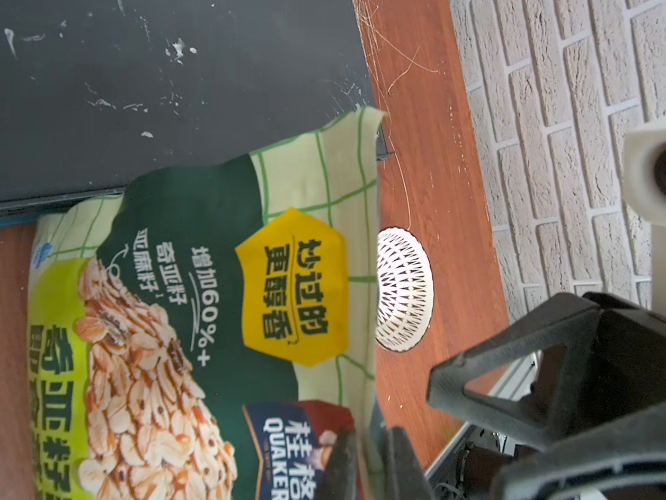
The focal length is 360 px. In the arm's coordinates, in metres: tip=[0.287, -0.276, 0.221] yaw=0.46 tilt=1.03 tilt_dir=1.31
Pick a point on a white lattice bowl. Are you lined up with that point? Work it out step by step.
White lattice bowl: at (405, 270)
Where the gripper would land, going straight down: (164, 380)
Gap right in the image ≈ 0.232 m
Gap up in the image ≈ 0.084 m
Image right, in the arm's axes = (cos(yaw), sin(yaw)) = (cos(0.46), sin(0.46)) = (0.896, 0.444)
Image up, in the arm's axes = (-sin(yaw), cos(yaw)) = (-0.444, 0.896)
Move = gap right × image right + gap up × image up = 0.232 × (0.896, 0.444) + 0.084 × (-0.444, 0.896) = (0.171, 0.178) m
New position = tip + move = (0.287, -0.276) + (0.171, 0.178) = (0.458, -0.098) m
Distance to move = √(0.171² + 0.178²) = 0.247 m
Lined up (within 0.02 m)? 0.247 ≥ 0.02, so no
